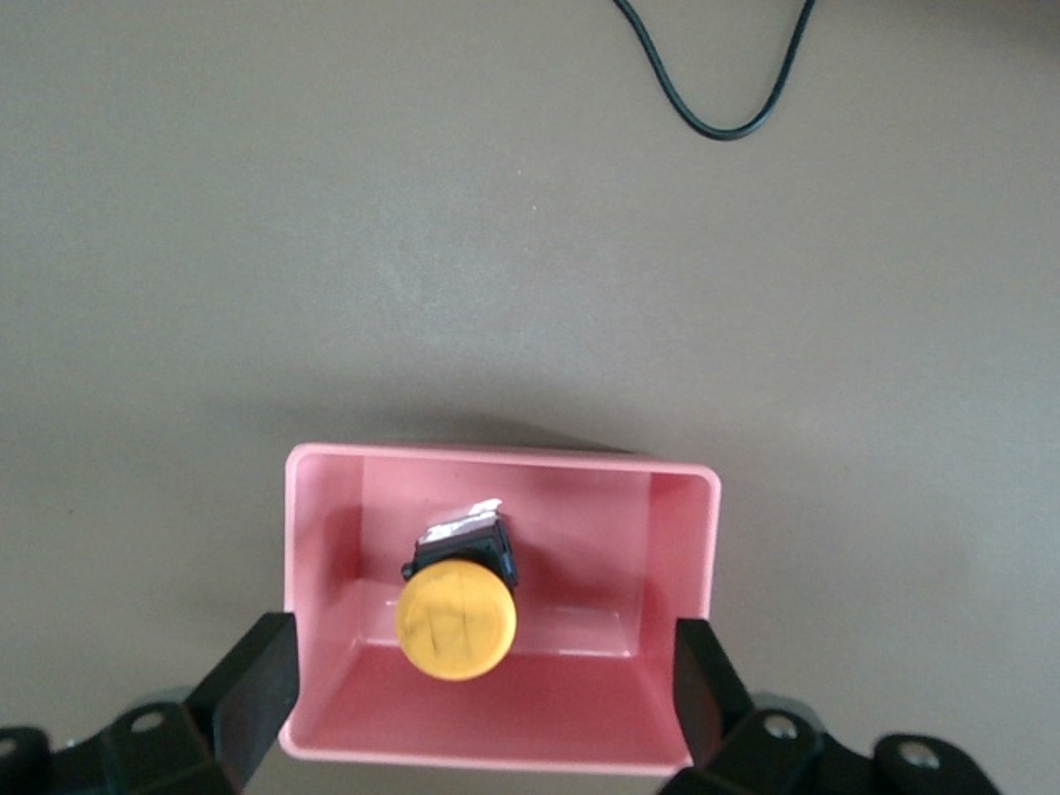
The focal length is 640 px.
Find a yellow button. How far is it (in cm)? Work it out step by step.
Position in the image: (454, 608)
Edges: (396, 620), (515, 620)
Size in pixels = 515 - 396 = 119 px
Real size ≈ 3.8 cm
Depth = focal length × real size / size in pixels = 640 × 3.8 / 119 = 20.4 cm
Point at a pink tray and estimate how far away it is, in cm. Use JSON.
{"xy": [613, 530], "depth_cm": 28.3}
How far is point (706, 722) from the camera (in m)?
0.120
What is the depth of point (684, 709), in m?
0.137
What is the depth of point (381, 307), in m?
0.277
